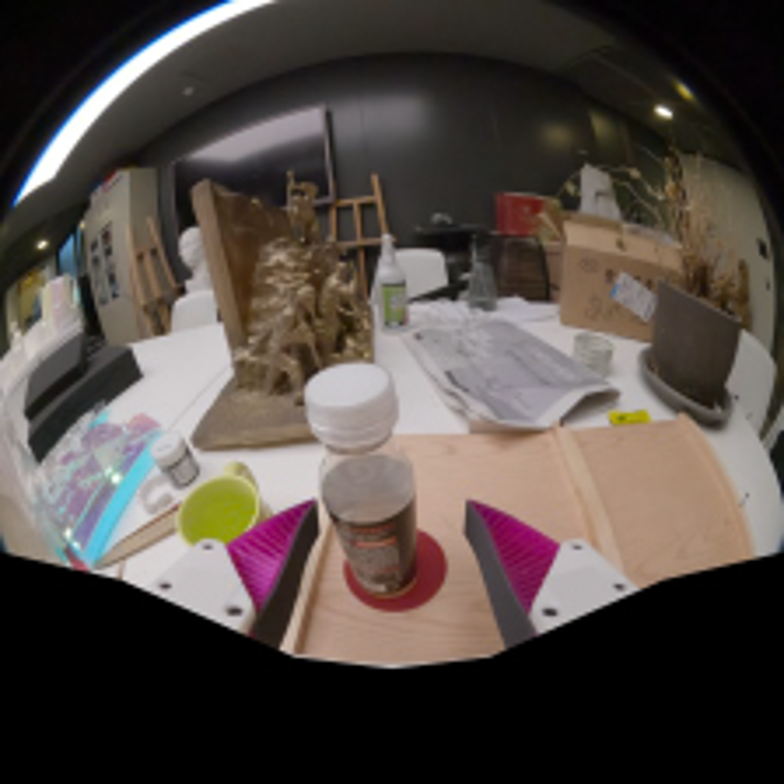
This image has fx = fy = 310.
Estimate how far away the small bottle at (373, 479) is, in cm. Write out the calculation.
Actual size ≈ 4.3 cm
Edges: (324, 489), (410, 472)
Apparent size = √((410 − 324)² + (489 − 472)²) = 88 px
Distance = focal length × actual size / apparent size = 310 × 4.3 / 88 = 15.1 cm
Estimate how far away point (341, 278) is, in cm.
51.3
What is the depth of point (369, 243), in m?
2.06
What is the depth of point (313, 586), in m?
0.21
